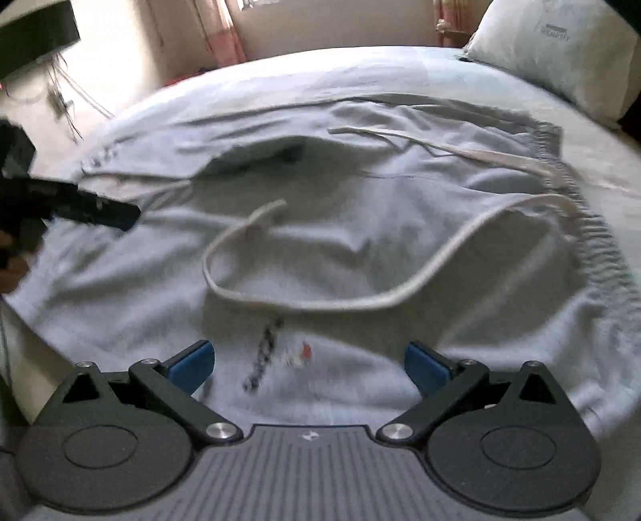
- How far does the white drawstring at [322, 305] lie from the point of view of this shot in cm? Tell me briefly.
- Maybe 16.7 cm.
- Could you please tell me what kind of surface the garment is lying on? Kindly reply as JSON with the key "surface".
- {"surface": "bed"}
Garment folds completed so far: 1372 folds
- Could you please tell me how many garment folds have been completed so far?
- So far, 1372 folds have been completed.
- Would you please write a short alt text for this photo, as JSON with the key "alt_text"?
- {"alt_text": "A grey drawstring garment spread out in front of a black gripper with blue-tipped fingers."}
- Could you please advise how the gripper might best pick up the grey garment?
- Pinch a fold of fabric gently.
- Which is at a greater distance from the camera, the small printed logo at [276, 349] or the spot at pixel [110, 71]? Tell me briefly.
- Farther: the spot at pixel [110, 71]
